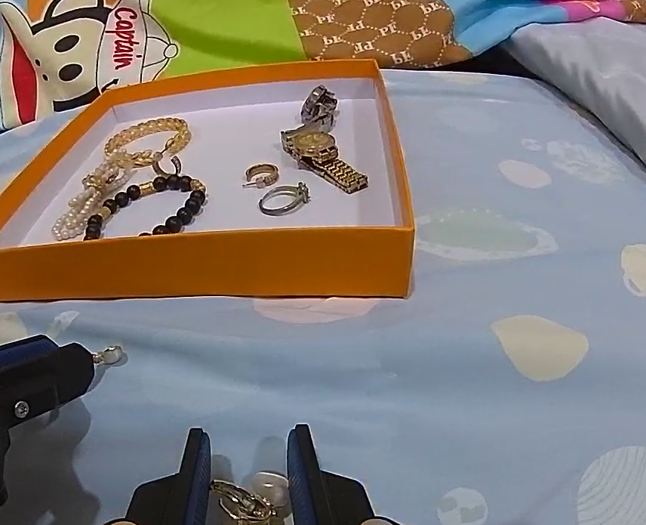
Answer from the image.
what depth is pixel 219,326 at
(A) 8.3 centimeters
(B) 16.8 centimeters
B
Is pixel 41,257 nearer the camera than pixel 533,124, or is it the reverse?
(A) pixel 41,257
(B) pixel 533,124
A
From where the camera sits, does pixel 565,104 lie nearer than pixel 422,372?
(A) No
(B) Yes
A
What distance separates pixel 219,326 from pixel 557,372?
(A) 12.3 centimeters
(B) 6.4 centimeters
A
